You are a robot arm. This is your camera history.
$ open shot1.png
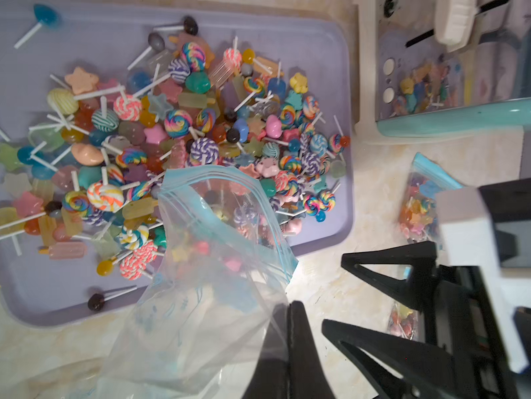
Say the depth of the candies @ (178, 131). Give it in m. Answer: roughly 0.221 m
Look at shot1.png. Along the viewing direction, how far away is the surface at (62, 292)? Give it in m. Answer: roughly 0.241 m
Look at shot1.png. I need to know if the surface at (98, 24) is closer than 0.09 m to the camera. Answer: no
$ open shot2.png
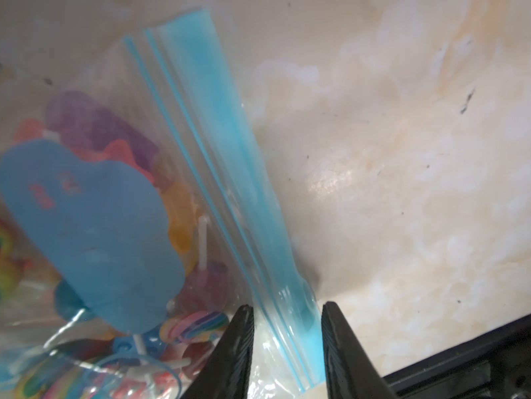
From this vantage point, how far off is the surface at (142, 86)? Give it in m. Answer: roughly 0.070 m
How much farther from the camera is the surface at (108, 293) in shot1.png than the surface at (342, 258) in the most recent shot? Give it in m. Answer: 0.155 m
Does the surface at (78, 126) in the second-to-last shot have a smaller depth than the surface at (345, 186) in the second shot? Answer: no
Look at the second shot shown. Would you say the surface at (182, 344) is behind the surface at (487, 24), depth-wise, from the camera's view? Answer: yes
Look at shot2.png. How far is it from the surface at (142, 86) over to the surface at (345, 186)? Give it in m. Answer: roughly 0.075 m
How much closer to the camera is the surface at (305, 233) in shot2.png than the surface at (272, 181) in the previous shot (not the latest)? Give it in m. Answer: 0.154 m
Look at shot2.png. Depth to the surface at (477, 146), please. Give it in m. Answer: roughly 0.082 m
